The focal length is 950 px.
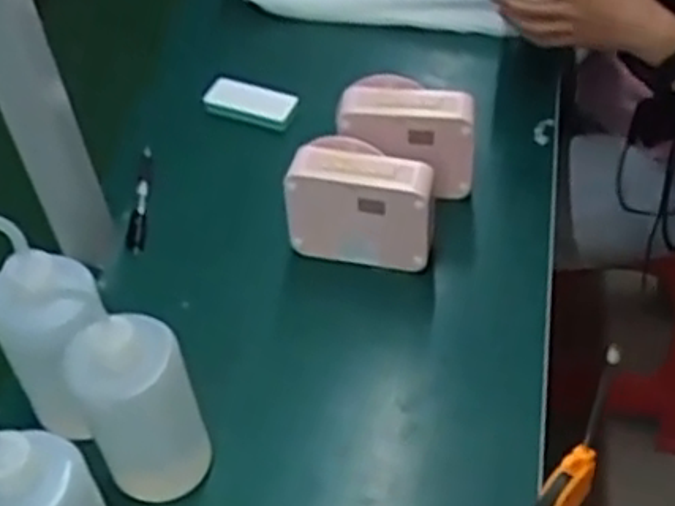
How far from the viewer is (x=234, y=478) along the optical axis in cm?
74.7

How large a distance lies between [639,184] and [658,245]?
80 mm

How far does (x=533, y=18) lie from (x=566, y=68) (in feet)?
0.96

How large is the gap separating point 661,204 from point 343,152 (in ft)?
1.66

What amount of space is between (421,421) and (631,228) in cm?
46.3

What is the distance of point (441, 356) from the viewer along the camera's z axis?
0.83m

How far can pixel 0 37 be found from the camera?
732 mm

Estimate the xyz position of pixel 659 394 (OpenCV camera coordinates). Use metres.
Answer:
(0.517, 0.225, 1.472)

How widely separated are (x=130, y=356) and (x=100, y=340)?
2.4cm

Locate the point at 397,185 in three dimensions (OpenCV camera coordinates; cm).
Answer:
(5.1, -5.6, 80.9)

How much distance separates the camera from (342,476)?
0.74 m

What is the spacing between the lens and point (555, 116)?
1010 mm

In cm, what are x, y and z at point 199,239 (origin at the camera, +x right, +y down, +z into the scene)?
(-12.6, -1.1, 92.0)

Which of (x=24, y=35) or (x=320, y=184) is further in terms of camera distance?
(x=320, y=184)

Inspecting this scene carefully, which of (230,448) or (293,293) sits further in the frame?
(293,293)

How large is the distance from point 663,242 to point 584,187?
0.420ft

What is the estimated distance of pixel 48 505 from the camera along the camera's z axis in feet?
1.89

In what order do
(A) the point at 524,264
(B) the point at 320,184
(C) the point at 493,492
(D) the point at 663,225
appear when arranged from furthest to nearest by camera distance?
(D) the point at 663,225
(A) the point at 524,264
(B) the point at 320,184
(C) the point at 493,492

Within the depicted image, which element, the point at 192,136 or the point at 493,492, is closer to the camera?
the point at 493,492

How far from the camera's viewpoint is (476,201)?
933 mm

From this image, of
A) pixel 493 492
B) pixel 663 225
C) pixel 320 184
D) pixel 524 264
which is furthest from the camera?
pixel 663 225

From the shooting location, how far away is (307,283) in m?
0.89

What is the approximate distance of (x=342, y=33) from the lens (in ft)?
3.72
